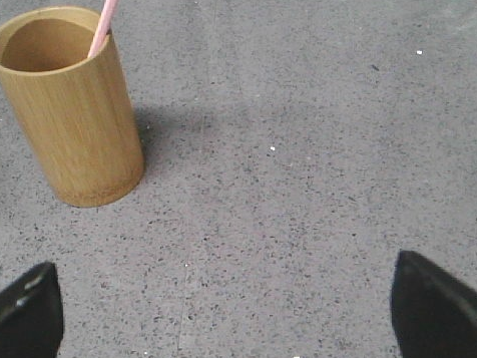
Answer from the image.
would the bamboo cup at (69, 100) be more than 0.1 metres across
no
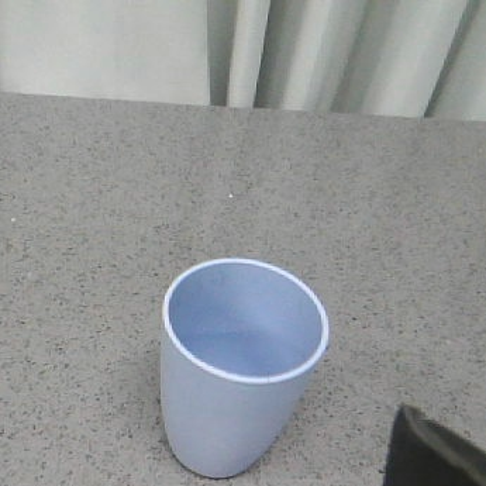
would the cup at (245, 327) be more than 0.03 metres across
yes
